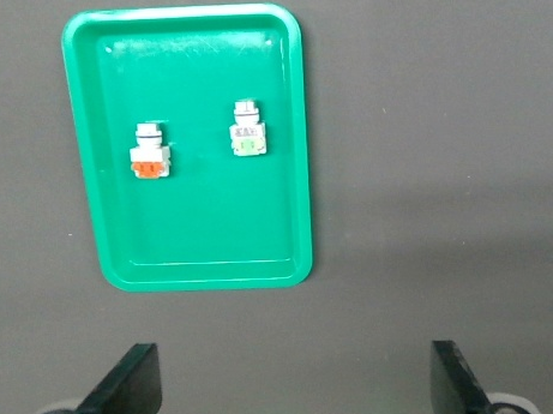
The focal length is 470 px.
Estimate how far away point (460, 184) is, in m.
0.573
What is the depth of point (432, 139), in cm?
55.9
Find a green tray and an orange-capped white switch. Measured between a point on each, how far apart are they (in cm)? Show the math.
Green tray: at (224, 222), depth ≈ 58.7 cm
Orange-capped white switch: at (150, 156), depth ≈ 54.0 cm
Difference across the image ≈ 11.0 cm
Depth difference = 58.7 - 54.0 = 4.7 cm
Total distance = √(difference across the image² + depth difference²) = √(11.0² + 4.7²) = 12.0 cm
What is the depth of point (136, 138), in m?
0.556
